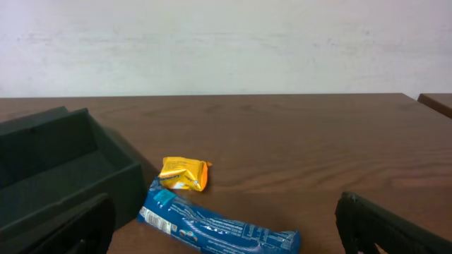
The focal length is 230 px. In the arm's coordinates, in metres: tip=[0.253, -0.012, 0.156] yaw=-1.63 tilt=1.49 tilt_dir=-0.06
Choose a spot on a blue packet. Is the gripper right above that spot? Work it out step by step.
Blue packet: pixel (215, 235)
Going straight down, the gripper lands: below the picture
Error right in the picture ~ -0.011 m
Error up in the picture ~ 0.077 m
Picture right, in the arm's axes = (cos(yaw), sin(yaw)) = (cos(-1.63), sin(-1.63)) = (-0.059, -0.998)
Picture up, in the arm's axes = (-sin(yaw), cos(yaw)) = (0.998, -0.059)
Move = error right * picture right + error up * picture up = -0.011 * (-0.059, -0.998) + 0.077 * (0.998, -0.059) = (0.077, 0.006) m
Goal = tip + move = (0.253, -0.012) + (0.077, 0.006) = (0.330, -0.006) m
Length of the move = sqrt(0.077**2 + 0.006**2) = 0.077 m
Lined up (within 0.02 m)? 0.077 >= 0.02, so no
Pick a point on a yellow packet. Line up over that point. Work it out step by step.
Yellow packet: pixel (182, 176)
Going straight down, the gripper lands: below the picture
Error right in the picture ~ -0.059 m
Error up in the picture ~ 0.170 m
Picture right, in the arm's axes = (cos(yaw), sin(yaw)) = (cos(-1.63), sin(-1.63)) = (-0.059, -0.998)
Picture up, in the arm's axes = (-sin(yaw), cos(yaw)) = (0.998, -0.059)
Move = error right * picture right + error up * picture up = -0.059 * (-0.059, -0.998) + 0.170 * (0.998, -0.059) = (0.173, 0.049) m
Goal = tip + move = (0.253, -0.012) + (0.173, 0.049) = (0.426, 0.037) m
Length of the move = sqrt(0.173**2 + 0.049**2) = 0.180 m
Lined up to begin with (within 0.02 m)? 0.180 >= 0.02, so no
